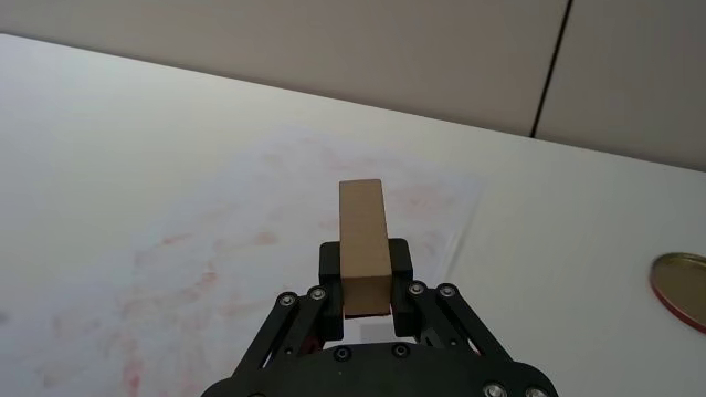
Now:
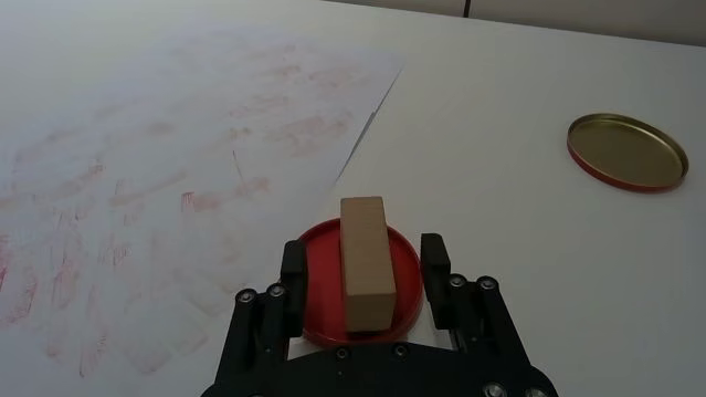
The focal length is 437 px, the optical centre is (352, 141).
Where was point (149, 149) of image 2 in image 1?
[255, 259]
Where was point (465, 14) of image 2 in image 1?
[533, 134]
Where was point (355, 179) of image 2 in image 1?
hidden
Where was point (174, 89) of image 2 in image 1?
[271, 197]
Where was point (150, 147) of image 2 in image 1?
[256, 257]
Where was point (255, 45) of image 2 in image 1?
[341, 156]
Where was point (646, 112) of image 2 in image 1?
out of view
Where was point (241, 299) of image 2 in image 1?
on the gripper
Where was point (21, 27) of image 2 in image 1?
[132, 124]
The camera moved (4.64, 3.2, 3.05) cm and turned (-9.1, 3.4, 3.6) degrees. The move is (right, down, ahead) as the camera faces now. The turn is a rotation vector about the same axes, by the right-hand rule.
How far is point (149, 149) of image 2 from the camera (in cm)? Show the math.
Match in image 1: (255, 259)
Lens distortion: small
Without the rotation = (255, 259) rotated by (9.1, -3.4, -3.6) degrees = (236, 195)
Parallax in x = 236 - 149 = 87 px
Pixels from centre = 236 - 352 = -116 px
Depth = (focal length * move right - pixels from centre * move ahead) / parallax = (437 * 4.64 - (-116) * 3.05) / 87 = (2027.68 - (-353.8)) / 87 = 2381.48 / 87 = 27.4 cm
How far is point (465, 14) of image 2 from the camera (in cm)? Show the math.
Match in image 1: (533, 134)
Lens distortion: small
Without the rotation = (533, 134) rotated by (9.1, -3.4, -3.6) degrees = (503, 54)
Parallax in y = 54 - 14 = 40 px
Pixels from centre = 54 - 141 = -87 px
Depth = (focal length * move down - pixels from centre * move ahead) / parallax = (437 * 3.2 - (-87) * 3.05) / 40 = (1398.4 - (-265.35)) / 40 = 1663.75 / 40 = 41.6 cm
